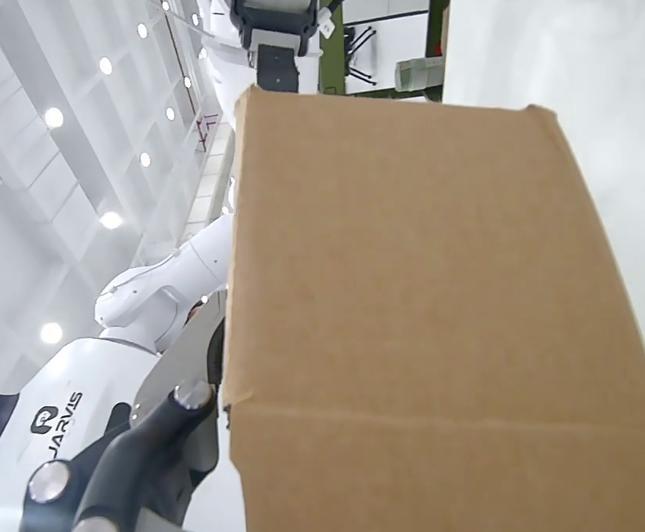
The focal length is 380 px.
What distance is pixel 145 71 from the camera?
5493 mm

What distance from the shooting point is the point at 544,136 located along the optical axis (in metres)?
0.099

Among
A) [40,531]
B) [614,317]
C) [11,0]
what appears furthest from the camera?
[11,0]

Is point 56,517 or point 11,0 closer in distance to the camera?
point 56,517

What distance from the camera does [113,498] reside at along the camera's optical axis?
2.13 inches

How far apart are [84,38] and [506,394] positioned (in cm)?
603.3

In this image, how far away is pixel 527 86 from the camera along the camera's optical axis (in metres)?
0.365

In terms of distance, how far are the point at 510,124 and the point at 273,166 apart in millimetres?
62

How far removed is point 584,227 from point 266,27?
0.190 metres

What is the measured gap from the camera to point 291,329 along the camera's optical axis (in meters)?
0.065

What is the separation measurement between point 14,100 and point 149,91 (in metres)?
2.226

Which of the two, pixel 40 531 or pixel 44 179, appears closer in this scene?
pixel 40 531

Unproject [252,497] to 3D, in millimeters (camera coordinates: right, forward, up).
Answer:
(-10, 51, -33)

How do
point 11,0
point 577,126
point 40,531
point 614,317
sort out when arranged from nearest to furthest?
point 40,531, point 614,317, point 577,126, point 11,0

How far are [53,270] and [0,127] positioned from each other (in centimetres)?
171.6

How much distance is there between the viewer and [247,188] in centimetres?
8.0

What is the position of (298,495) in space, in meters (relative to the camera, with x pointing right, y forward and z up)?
(-0.003, 0.052, -0.033)

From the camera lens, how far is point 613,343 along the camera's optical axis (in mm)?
71

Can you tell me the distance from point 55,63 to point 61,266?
95.65 inches

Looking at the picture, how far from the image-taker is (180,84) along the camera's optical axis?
21.018 feet

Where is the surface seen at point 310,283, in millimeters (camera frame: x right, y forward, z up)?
(-2, 71, -3)

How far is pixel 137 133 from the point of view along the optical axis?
537.0 cm
